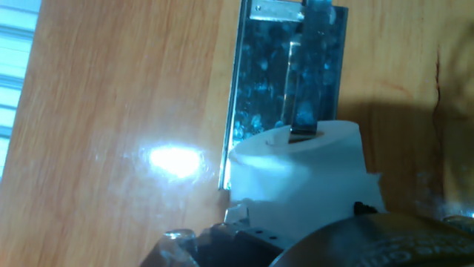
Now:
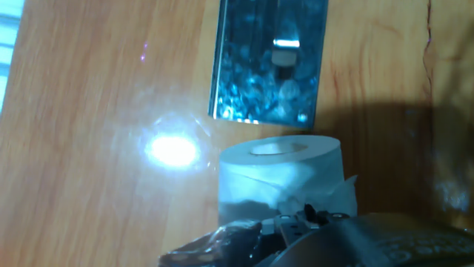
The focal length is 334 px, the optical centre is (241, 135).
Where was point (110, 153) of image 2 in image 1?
[114, 220]
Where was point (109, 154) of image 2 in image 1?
[113, 221]
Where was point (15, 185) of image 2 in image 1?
[15, 254]
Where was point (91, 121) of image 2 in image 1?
[95, 186]
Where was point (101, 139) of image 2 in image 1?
[105, 205]
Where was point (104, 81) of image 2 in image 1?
[108, 145]
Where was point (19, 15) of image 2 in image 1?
[21, 78]
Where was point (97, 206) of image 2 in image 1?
out of view
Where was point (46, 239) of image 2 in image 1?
out of view
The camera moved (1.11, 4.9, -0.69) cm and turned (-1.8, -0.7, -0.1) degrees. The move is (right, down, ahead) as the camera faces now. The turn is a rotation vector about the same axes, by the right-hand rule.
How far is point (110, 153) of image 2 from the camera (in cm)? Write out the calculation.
Match in image 1: (114, 220)
Lens distortion: small
Without the rotation = (114, 220) rotated by (1.8, 0.7, 0.1) degrees = (119, 208)
Shift in y = 208 - 153 = 55 px
Pixels from centre = 208 - 135 = 73 px
Depth = (focal length * move down - pixels from centre * move ahead) / shift = (334 * 4.9 - 73 * (-0.69)) / 55 = (1636.6 - (-50.37)) / 55 = 1686.97 / 55 = 30.7 cm
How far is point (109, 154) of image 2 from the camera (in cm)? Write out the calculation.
Match in image 1: (113, 221)
Lens distortion: small
Without the rotation = (113, 221) rotated by (1.8, 0.7, 0.1) degrees = (118, 209)
Shift in y = 209 - 154 = 55 px
Pixels from centre = 209 - 135 = 74 px
Depth = (focal length * move down - pixels from centre * move ahead) / shift = (334 * 4.9 - 74 * (-0.69)) / 55 = (1636.6 - (-51.06)) / 55 = 1687.66 / 55 = 30.7 cm
